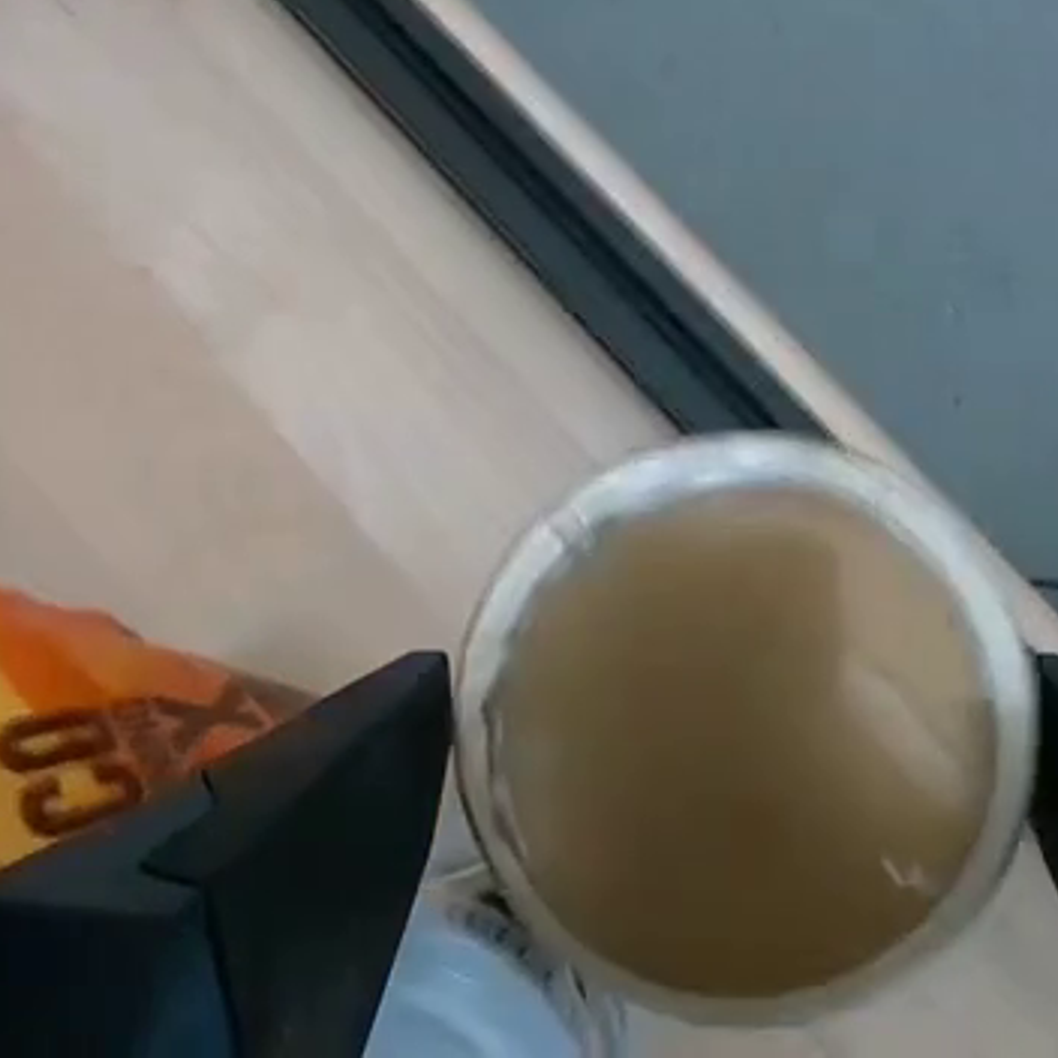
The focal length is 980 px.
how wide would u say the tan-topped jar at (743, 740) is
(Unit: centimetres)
5.7 cm.
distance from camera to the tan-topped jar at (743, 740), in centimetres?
9.6 cm.
